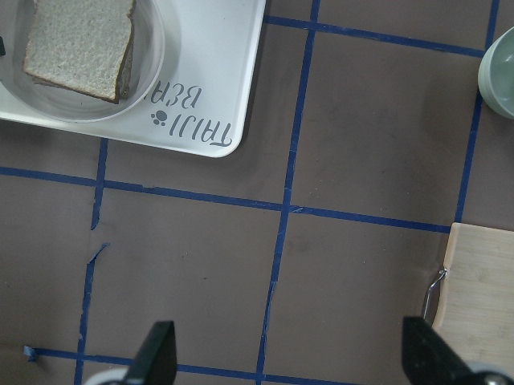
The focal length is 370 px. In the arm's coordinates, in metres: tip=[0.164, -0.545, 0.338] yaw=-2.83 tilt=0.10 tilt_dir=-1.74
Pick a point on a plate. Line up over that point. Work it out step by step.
Plate: pixel (63, 104)
Going straight down, the gripper lands at: (257, 230)
Error right in the picture ≈ -0.244 m
Error up in the picture ≈ 0.169 m
Picture right, in the arm's axes = (cos(yaw), sin(yaw)) = (cos(-2.83), sin(-2.83)) = (-0.952, -0.307)
Picture up, in the arm's axes = (-sin(yaw), cos(yaw)) = (0.307, -0.952)
Move = error right · picture right + error up · picture up = -0.244 · (-0.952, -0.307) + 0.169 · (0.307, -0.952) = (0.284, -0.086) m
New position = tip + move = (0.164, -0.545) + (0.284, -0.086) = (0.448, -0.631) m
Length of the move = √(0.284² + (-0.086)²) = 0.297 m
Lined up before the move (within 0.02 m)? 0.297 ≥ 0.02, so no
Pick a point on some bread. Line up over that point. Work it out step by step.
Bread: pixel (79, 47)
Going straight down, the gripper lands at: (257, 230)
Error right in the picture ≈ -0.204 m
Error up in the picture ≈ 0.225 m
Picture right, in the arm's axes = (cos(yaw), sin(yaw)) = (cos(-2.83), sin(-2.83)) = (-0.952, -0.307)
Picture up, in the arm's axes = (-sin(yaw), cos(yaw)) = (0.307, -0.952)
Move = error right · picture right + error up · picture up = -0.204 · (-0.952, -0.307) + 0.225 · (0.307, -0.952) = (0.263, -0.152) m
New position = tip + move = (0.164, -0.545) + (0.263, -0.152) = (0.427, -0.697) m
Length of the move = √(0.263² + (-0.152)²) = 0.304 m
Lined up before the move (within 0.02 m)? 0.304 ≥ 0.02, so no
